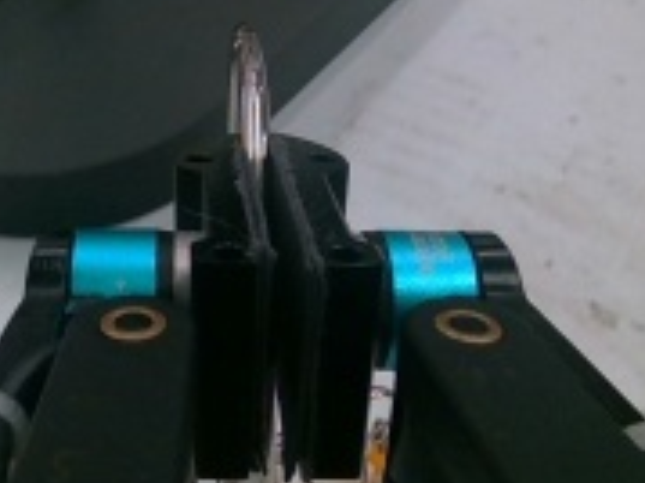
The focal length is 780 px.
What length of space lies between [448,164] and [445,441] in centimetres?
21.3

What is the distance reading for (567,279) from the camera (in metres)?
0.252

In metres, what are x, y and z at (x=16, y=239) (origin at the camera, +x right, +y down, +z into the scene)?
(-0.097, 0.000, 0.236)

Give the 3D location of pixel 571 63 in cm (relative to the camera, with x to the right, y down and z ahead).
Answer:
(9.3, -6.9, 31.7)

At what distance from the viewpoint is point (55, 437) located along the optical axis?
59 millimetres

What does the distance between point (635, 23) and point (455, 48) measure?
77 millimetres

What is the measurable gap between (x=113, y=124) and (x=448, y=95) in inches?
4.86

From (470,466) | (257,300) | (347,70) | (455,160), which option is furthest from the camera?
(347,70)

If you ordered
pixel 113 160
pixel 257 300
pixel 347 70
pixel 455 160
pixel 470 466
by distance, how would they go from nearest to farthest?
1. pixel 470 466
2. pixel 257 300
3. pixel 113 160
4. pixel 455 160
5. pixel 347 70

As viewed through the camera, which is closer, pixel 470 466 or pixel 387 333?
pixel 470 466

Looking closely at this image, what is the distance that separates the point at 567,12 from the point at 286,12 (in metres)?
0.115

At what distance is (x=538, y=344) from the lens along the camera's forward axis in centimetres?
7.6

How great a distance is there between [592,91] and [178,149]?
0.529 feet

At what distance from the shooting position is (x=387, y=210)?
0.260 m

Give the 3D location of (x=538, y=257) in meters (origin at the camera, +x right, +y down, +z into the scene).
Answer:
(0.064, 0.004, 0.255)

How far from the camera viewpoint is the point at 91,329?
72 mm

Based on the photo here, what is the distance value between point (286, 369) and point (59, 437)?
0.113 feet

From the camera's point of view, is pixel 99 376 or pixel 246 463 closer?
pixel 99 376

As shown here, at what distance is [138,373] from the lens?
0.067m

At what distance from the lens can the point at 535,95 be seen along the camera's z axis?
0.303 meters

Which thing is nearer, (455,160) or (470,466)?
(470,466)

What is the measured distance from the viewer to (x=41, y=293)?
3.33 inches

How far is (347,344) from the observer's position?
0.276 ft
